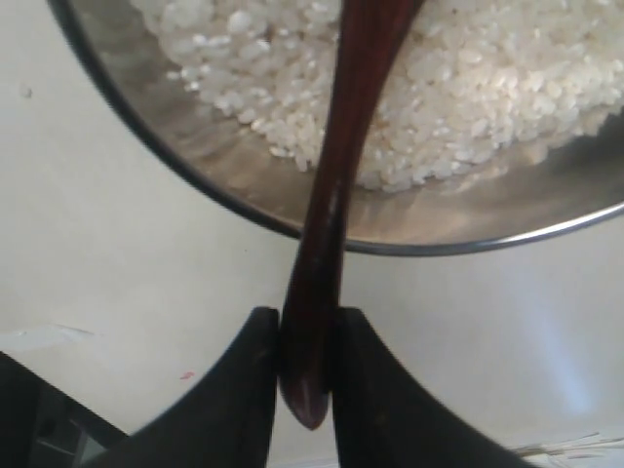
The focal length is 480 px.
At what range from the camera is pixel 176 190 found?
19.3 centimetres

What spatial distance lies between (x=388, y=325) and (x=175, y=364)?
0.14 meters

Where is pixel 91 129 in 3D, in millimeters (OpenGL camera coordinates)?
(-76, 29, -167)

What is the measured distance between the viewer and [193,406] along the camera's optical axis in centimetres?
7.4

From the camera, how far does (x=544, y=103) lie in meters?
0.11

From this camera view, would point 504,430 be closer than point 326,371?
No

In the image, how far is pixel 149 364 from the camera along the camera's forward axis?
12.08 inches

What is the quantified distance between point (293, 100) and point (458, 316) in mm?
224

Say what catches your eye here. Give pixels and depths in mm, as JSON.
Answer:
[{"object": "bowl", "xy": [196, 166], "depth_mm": 103}, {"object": "rice", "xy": [468, 89], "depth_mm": 110}]

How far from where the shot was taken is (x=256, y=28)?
0.10m

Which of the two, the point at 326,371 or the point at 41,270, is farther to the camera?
the point at 41,270

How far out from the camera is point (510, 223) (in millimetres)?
119

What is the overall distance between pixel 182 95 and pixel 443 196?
0.07m

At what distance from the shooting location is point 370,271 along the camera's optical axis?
247mm

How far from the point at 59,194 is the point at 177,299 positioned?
0.09 meters

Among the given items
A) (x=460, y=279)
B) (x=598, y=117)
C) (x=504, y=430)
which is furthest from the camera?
(x=504, y=430)

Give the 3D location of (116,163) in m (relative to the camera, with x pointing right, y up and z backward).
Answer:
(-0.072, 0.019, -0.180)

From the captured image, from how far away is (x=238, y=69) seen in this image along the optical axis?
0.10 meters
